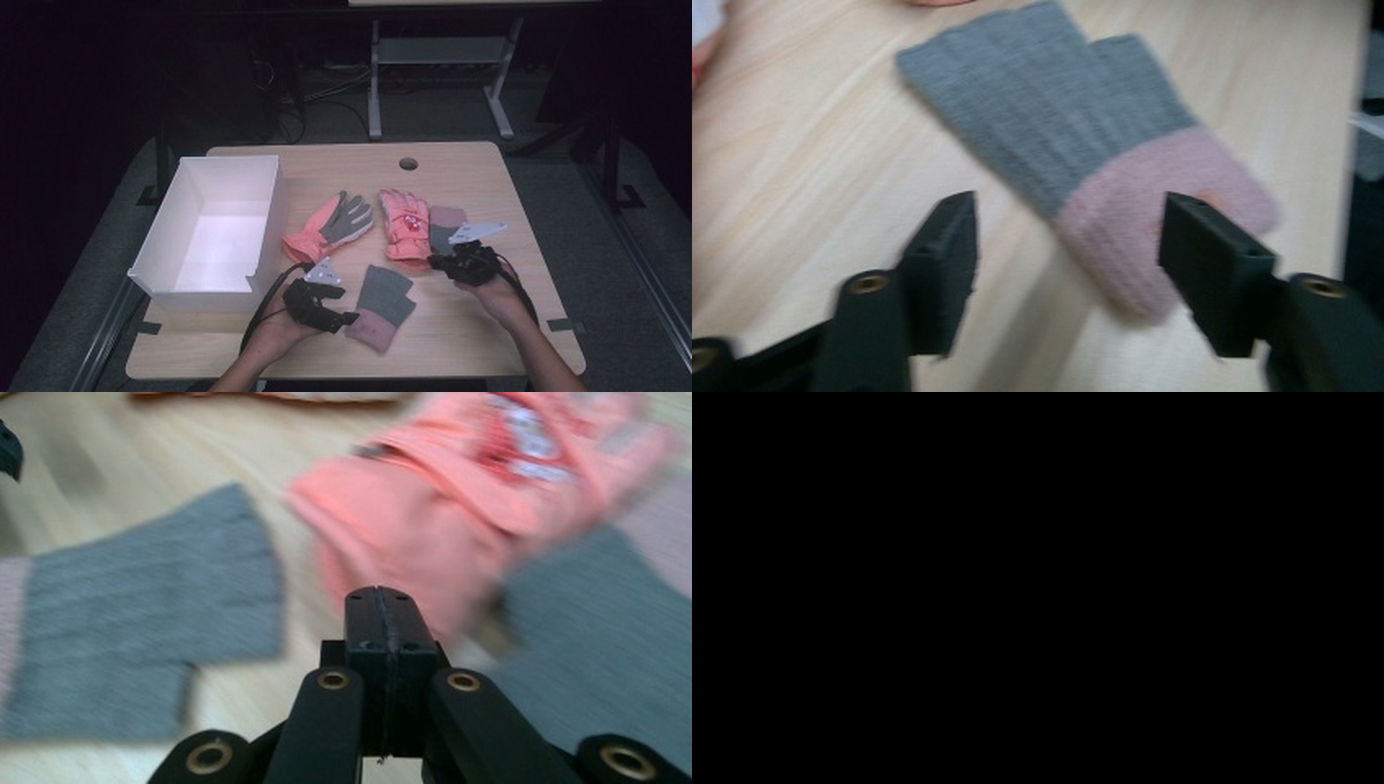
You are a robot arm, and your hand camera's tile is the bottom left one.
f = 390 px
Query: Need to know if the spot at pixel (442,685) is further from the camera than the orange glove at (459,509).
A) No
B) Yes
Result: A
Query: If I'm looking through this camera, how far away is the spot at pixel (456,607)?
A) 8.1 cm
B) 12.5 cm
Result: B
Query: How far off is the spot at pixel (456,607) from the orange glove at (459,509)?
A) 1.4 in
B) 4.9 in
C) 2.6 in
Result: A
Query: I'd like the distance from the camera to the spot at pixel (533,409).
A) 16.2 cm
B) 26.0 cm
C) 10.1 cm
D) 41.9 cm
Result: A
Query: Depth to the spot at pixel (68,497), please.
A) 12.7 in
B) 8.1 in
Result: B
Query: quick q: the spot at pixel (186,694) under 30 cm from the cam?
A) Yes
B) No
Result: A
